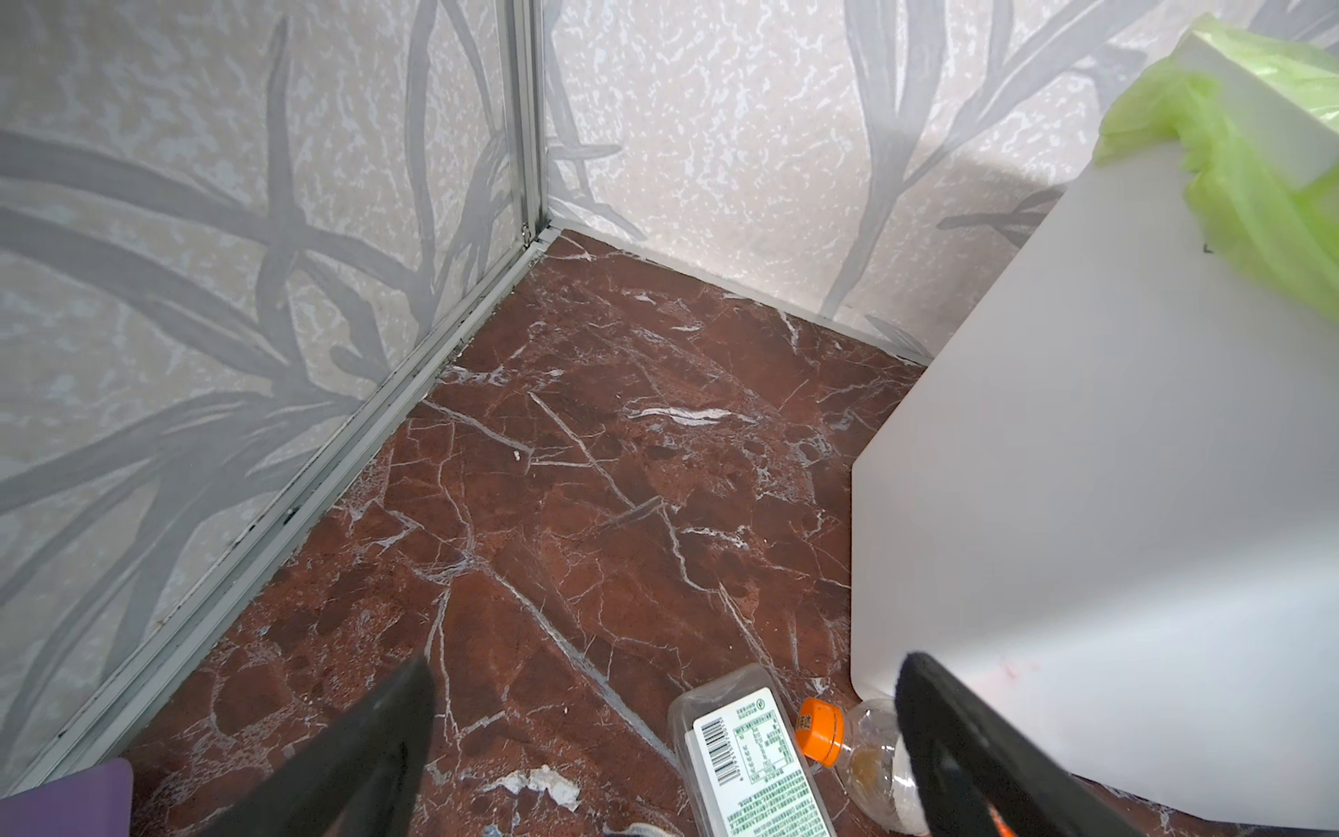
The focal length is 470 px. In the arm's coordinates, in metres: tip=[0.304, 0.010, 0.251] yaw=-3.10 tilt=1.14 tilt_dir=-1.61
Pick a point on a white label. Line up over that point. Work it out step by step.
White label: pixel (755, 771)
Going straight down, the gripper lands at: (588, 773)
Gap right in the image: about 0.090 m
Gap up in the image: about -0.001 m
Image right, in the arm's axes = (cos(yaw), sin(yaw)) = (cos(-3.10), sin(-3.10)) = (-0.999, -0.042)
Image up, in the arm's axes = (-sin(yaw), cos(yaw)) = (0.042, -0.999)
Move = gap right * image right + gap up * image up = 0.090 * (-0.999, -0.042) + (-0.001) * (0.042, -0.999) = (-0.090, -0.003) m
New position = tip + move = (0.304, 0.010) + (-0.090, -0.003) = (0.214, 0.007) m
Length of the move = sqrt((-0.090)^2 + (-0.003)^2) = 0.090 m
Lined up already (within 0.02 m)? 0.090 >= 0.02, so no
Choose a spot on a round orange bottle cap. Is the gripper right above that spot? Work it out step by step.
Round orange bottle cap: pixel (820, 727)
Going straight down, the gripper lands at: (588, 773)
Gap right in the image: about 0.132 m
Gap up in the image: about 0.019 m
Image right, in the arm's axes = (cos(yaw), sin(yaw)) = (cos(-3.10), sin(-3.10)) = (-0.999, -0.042)
Image up, in the arm's axes = (-sin(yaw), cos(yaw)) = (0.042, -0.999)
Move = gap right * image right + gap up * image up = 0.132 * (-0.999, -0.042) + 0.019 * (0.042, -0.999) = (-0.131, -0.025) m
New position = tip + move = (0.304, 0.010) + (-0.131, -0.025) = (0.173, -0.015) m
Length of the move = sqrt((-0.131)^2 + (-0.025)^2) = 0.133 m
Lined up (within 0.02 m)? 0.133 >= 0.02, so no
